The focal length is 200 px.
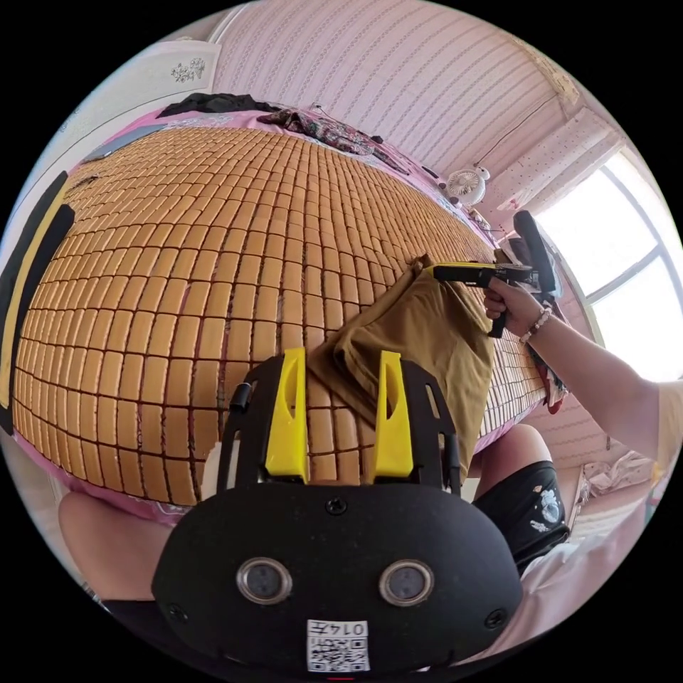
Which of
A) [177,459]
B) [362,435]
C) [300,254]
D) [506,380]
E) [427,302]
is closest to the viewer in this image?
[177,459]

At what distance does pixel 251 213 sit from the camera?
20.7 cm

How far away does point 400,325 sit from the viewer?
22.5 cm

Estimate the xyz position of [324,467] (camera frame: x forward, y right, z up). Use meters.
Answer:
(0.147, -0.015, -0.097)

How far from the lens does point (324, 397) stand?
0.555ft

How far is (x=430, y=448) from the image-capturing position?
0.07m

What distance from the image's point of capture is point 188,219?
16.3cm

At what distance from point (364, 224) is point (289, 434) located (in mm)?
344

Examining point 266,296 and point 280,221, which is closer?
point 266,296

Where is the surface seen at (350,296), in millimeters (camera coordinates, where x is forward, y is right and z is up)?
(224, 8, 60)

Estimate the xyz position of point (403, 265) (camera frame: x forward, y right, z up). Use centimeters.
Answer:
(30.2, 9.7, 13.6)

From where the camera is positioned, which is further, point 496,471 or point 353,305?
point 496,471

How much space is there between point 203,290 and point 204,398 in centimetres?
9.7

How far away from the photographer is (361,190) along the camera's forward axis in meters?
0.37

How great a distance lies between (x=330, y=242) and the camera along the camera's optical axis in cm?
24.2

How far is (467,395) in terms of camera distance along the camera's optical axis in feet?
0.81

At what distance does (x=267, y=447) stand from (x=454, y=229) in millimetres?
813

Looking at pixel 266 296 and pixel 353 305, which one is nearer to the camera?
pixel 266 296

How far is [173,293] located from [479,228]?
4.702 feet

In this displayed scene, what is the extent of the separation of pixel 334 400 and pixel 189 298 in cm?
16.0

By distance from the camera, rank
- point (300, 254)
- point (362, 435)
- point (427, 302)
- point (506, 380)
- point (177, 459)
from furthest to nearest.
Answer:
point (506, 380), point (427, 302), point (300, 254), point (362, 435), point (177, 459)

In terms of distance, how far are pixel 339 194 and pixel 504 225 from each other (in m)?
1.81

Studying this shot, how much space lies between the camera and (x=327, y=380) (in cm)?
17.4
